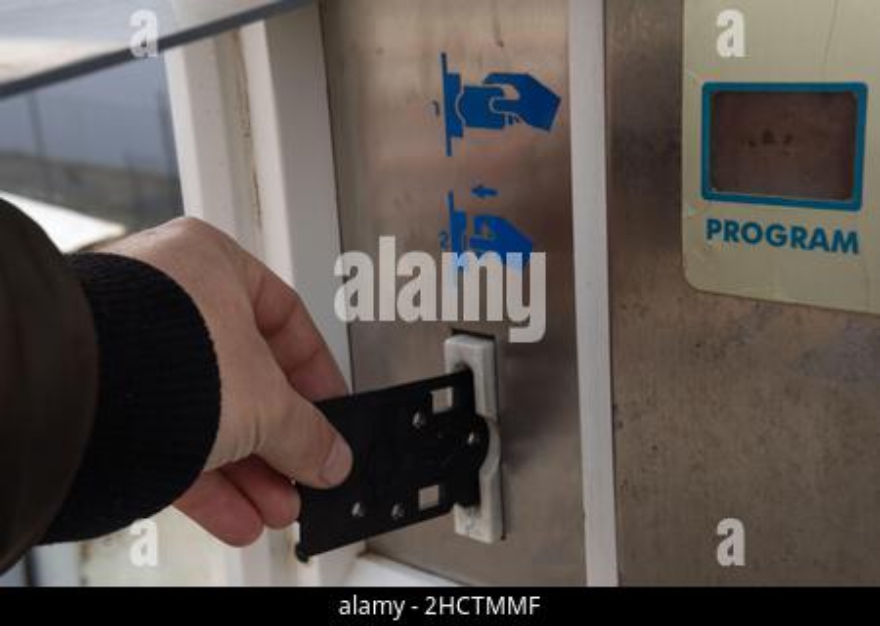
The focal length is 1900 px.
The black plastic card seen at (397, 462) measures 6 centimetres across.
